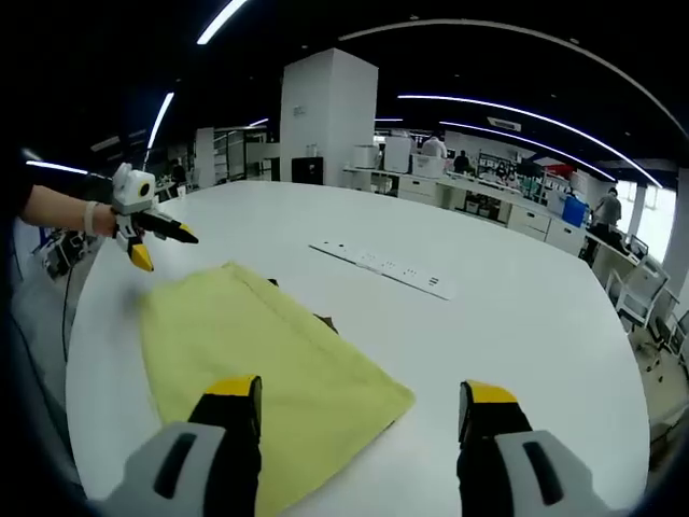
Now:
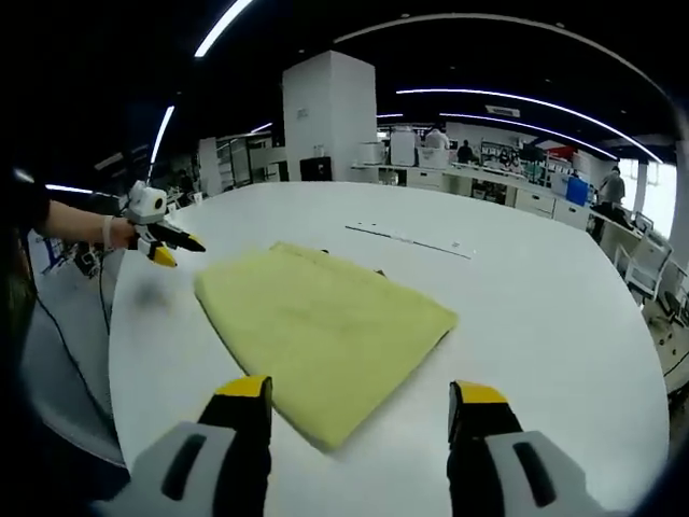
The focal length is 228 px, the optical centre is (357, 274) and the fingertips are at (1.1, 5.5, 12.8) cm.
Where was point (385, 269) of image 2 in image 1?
[335, 315]
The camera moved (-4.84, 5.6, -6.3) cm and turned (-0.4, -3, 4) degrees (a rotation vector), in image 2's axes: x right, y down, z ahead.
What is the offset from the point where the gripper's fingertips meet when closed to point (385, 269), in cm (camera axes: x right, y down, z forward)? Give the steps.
Match in image 1: (335, 315)
Lens distortion: small
Without the rotation = (335, 315) rotated by (0.4, 3, -4) degrees = (350, 314)
Disparity in y = 314 − 269 = 45 px
Pixels from centre = 314 − 274 = 40 px
Depth = (focal length × move down − pixels from centre × move ahead) ÷ disparity = (228 × 5.6 − 40 × (-6.3)) ÷ 45 = (1276.8 − (-252)) ÷ 45 = 1528.8 ÷ 45 = 34.0 cm
Right of the camera = (x − centre x) × depth ÷ focal length = (385 − 357) × 34.0 ÷ 228 = 4.2 cm
Down from the camera = (y − centre y) × depth ÷ focal length = (269 − 274) × 34.0 ÷ 228 = -0.7 cm
From the fingertips = (right, down, depth) − fingertips = (4.2, -0.7, 34.0) − (1.1, 5.5, 12.8) = (3.1, -6.2, 21.2) cm
Between the fingers? no
